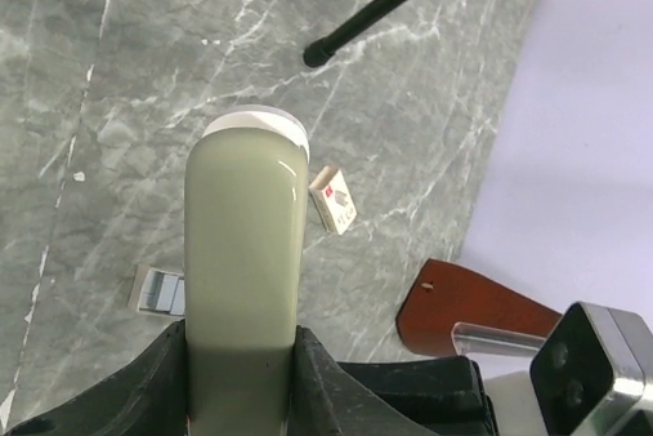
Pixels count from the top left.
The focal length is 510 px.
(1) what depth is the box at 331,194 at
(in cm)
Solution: Roughly 43.6 centimeters from the viewpoint.
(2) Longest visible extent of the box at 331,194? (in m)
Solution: around 0.059 meters
